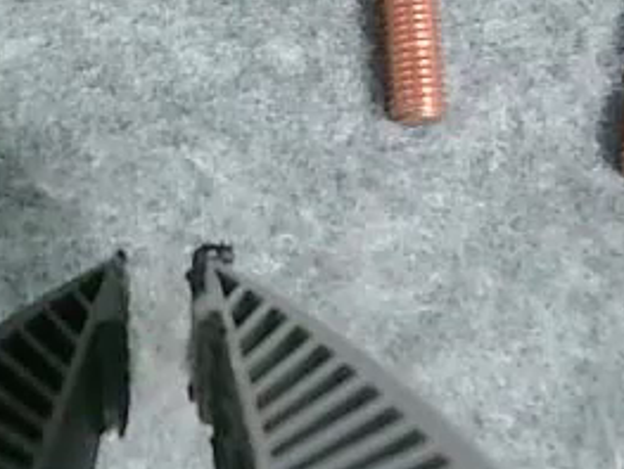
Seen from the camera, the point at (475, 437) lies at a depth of 0.17 meters.
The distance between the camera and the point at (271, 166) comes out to 0.16 meters.
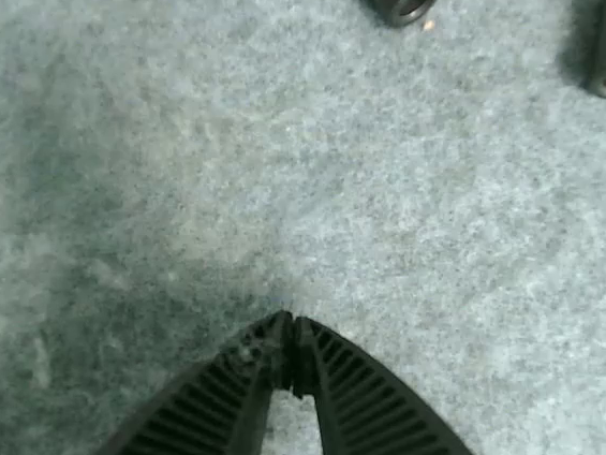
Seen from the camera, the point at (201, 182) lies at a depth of 0.14 meters.
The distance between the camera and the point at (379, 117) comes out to 0.14 meters.
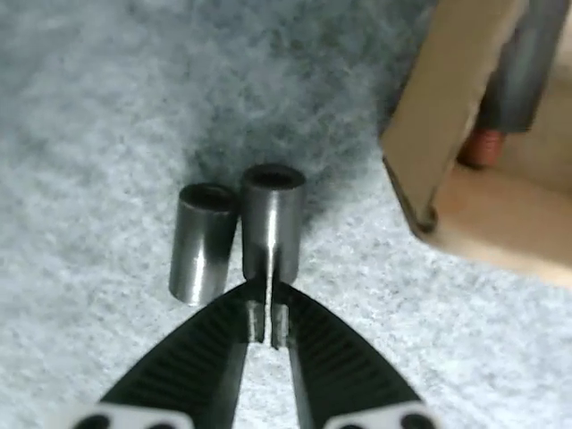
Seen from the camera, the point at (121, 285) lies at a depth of 0.14 meters.
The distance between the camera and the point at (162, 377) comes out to 0.08 meters.
